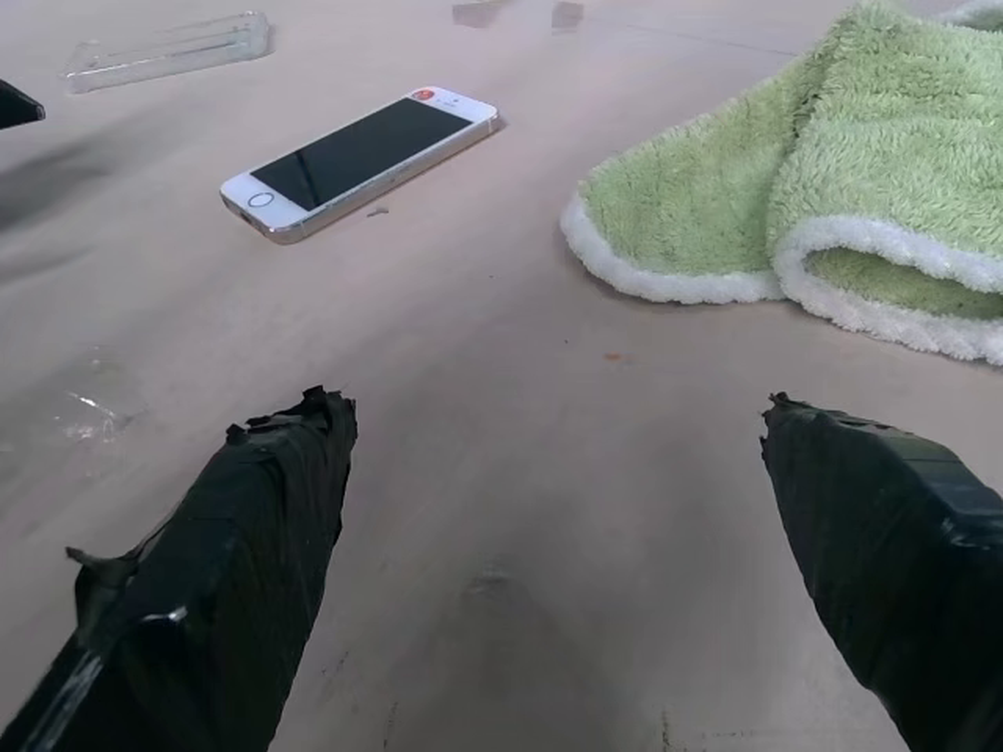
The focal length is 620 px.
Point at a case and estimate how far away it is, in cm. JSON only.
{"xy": [170, 49], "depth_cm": 39.7}
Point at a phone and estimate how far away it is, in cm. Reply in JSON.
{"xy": [358, 160], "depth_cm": 25.8}
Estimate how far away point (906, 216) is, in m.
0.16
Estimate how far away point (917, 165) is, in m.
0.17
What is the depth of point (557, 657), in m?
0.12
